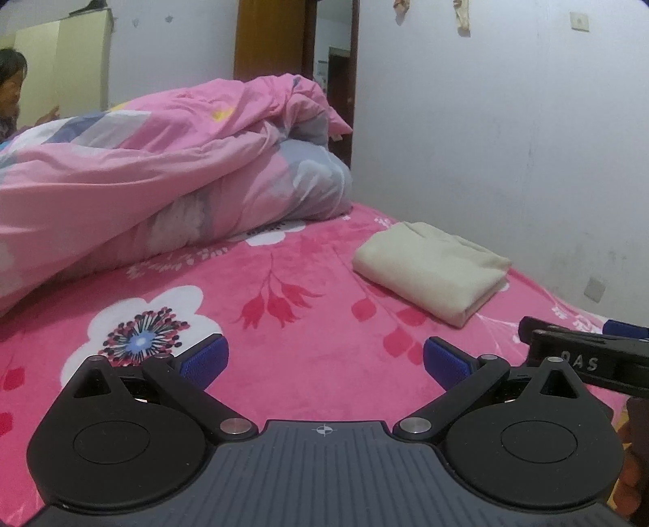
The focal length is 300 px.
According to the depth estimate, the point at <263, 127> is 67.8 cm from the camera.
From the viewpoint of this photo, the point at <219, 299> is 46.4 cm away.
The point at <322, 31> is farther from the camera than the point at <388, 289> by 220.0 cm.
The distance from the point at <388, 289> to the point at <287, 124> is 53.8 cm.
